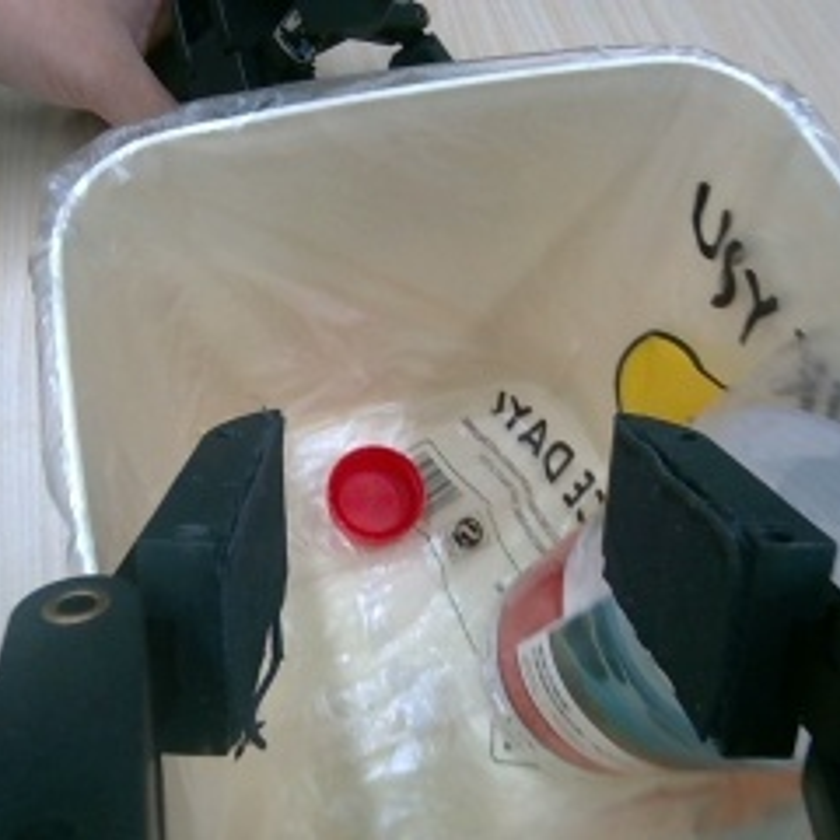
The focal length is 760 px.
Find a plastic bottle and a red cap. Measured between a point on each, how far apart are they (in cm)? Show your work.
Plastic bottle: pixel (586, 673), depth ~ 15.4 cm
Red cap: pixel (376, 491), depth ~ 25.8 cm
Difference in the image plane ~ 5.1 cm
Depth difference = 25.8 - 15.4 = 10.4 cm
Distance = sqrt(difference in the image plane**2 + depth difference**2) = sqrt(5.1**2 + 10.4**2) = 11.6 cm
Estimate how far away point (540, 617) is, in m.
0.18
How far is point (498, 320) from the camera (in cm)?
24.4
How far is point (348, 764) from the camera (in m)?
0.23
